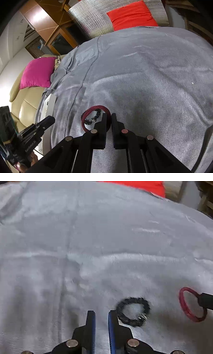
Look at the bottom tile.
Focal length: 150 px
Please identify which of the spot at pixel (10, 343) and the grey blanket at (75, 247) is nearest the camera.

The spot at pixel (10, 343) is closer to the camera.

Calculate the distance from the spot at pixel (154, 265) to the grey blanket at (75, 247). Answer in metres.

approx 0.174 metres

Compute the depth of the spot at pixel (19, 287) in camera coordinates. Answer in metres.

It's about 0.228 metres away.

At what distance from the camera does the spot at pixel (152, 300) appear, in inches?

Looks like 9.3 inches.

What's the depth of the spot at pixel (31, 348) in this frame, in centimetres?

16.0 centimetres, roughly.

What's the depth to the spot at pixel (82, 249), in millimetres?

Maybe 322 millimetres.

